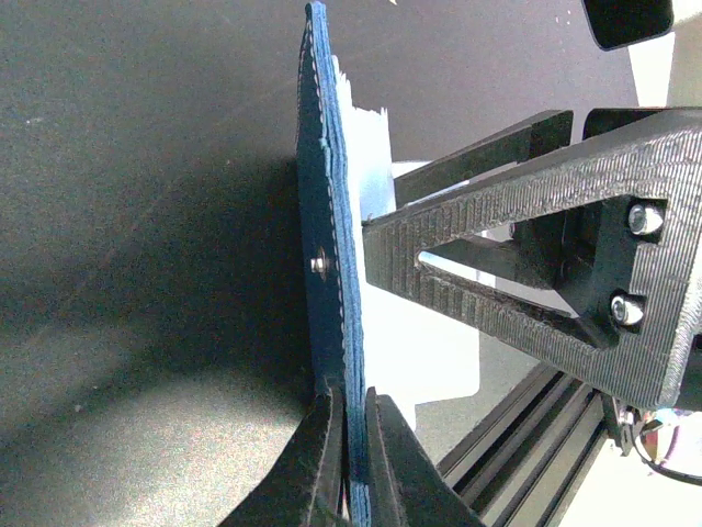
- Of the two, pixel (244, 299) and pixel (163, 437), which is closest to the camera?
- Pixel (163, 437)
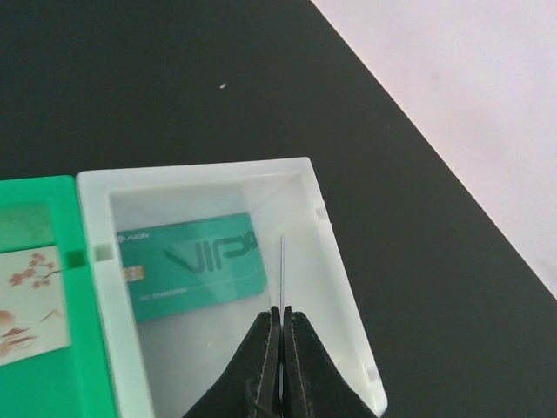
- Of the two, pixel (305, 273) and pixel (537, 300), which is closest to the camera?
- Pixel (305, 273)
